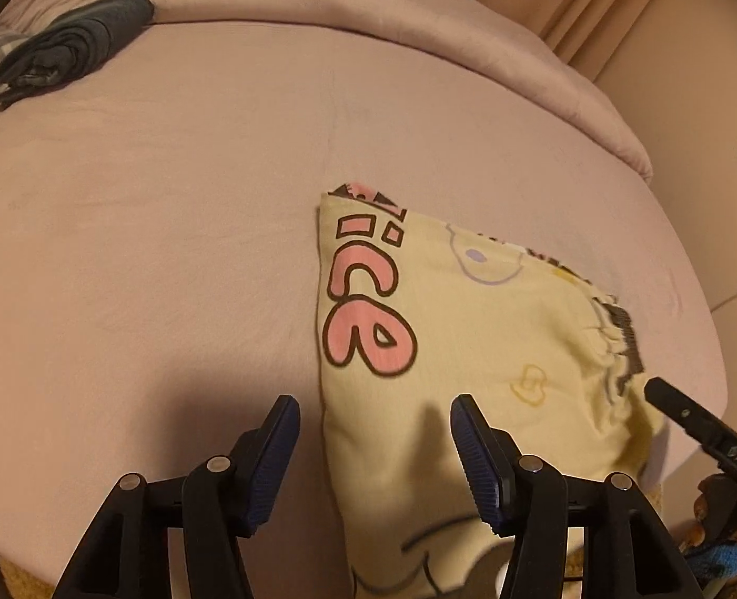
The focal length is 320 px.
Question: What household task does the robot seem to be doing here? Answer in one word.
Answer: Folding

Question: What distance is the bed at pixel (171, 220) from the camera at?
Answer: The bed at pixel (171, 220) sits about 0.151 metres away.

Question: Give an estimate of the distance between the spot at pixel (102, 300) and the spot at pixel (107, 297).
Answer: Close to 0.003 metres.

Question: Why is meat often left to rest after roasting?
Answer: Resting lets the juices settle so the meat stays moist when it is cut.

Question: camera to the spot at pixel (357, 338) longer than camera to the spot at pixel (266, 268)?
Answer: no

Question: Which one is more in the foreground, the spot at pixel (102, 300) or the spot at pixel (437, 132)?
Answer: The spot at pixel (102, 300) is nearer.

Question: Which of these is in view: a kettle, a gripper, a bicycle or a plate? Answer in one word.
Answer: Gripper

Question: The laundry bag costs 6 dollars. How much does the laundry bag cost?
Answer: The laundry bag costs 6 dollars.

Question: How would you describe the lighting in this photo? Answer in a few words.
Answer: Warm and somewhat dim

